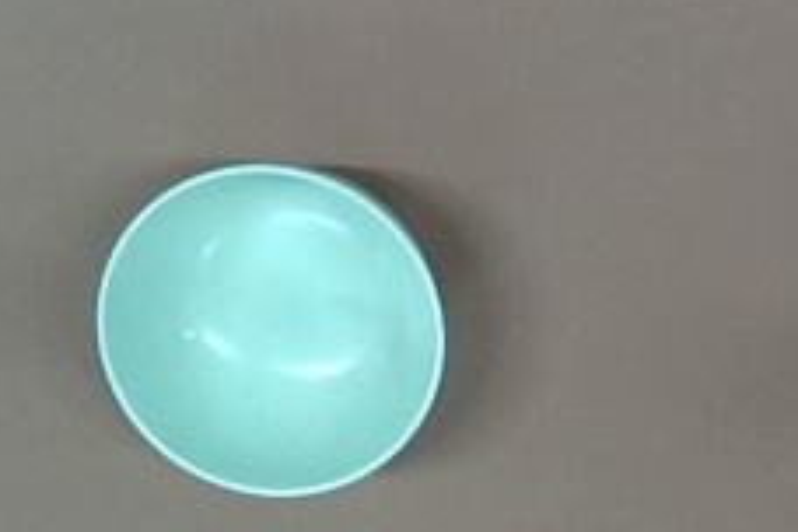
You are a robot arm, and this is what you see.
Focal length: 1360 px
Operator: Width across the green bowl, please. Report lengths in cm. A rough figure will do. Number only.
Robot: 13
Operator: Guess how far the green bowl is from the lens. Report lengths in cm. A rough figure will do. Number only.
Robot: 57
